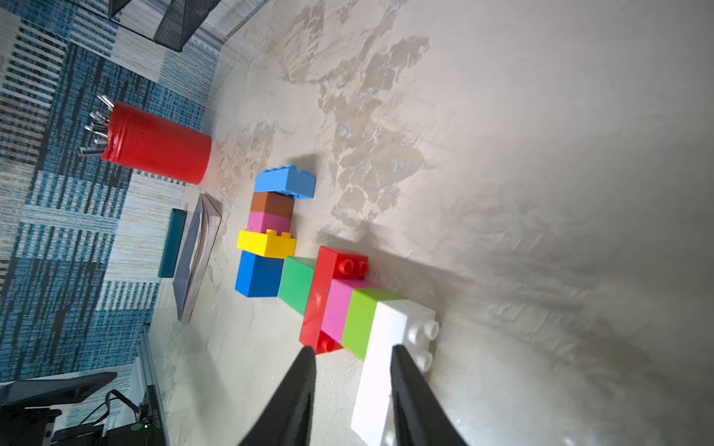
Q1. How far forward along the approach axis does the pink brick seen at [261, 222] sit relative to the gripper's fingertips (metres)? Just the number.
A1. 0.156

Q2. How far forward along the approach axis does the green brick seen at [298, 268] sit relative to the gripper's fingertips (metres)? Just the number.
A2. 0.093

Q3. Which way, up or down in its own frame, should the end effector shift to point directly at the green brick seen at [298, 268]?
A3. down

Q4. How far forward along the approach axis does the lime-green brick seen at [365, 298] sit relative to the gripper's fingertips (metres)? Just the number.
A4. 0.045

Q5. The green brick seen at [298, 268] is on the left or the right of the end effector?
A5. left

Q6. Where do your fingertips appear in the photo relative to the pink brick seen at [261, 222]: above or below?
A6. below

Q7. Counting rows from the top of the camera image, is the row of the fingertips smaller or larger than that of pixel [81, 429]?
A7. smaller

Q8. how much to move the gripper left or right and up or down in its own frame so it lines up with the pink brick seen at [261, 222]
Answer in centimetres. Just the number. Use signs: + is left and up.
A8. (9.1, -2.3)

